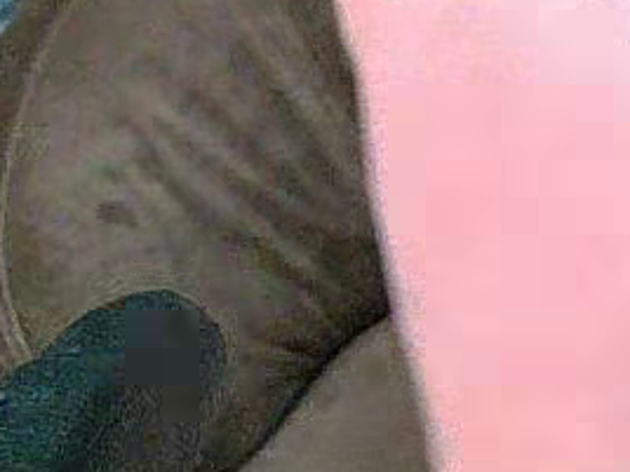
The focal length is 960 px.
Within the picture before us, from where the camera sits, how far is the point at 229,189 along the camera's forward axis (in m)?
0.674

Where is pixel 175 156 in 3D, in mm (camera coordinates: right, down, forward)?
(-91, -53, 659)

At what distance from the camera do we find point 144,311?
3.62 inches

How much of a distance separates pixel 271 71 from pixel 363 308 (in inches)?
7.77

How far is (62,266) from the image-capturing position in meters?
0.627

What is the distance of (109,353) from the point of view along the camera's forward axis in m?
0.082

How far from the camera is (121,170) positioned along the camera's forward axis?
25.45 inches

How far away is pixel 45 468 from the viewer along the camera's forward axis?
68 mm

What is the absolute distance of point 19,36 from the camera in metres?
0.674

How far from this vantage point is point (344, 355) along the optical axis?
745 mm

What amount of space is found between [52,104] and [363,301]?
0.869 ft

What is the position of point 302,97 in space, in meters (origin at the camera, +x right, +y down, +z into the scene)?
(-0.007, -0.096, 0.679)

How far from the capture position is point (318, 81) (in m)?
0.677

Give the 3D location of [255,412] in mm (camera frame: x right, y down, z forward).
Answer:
(-42, 129, 704)
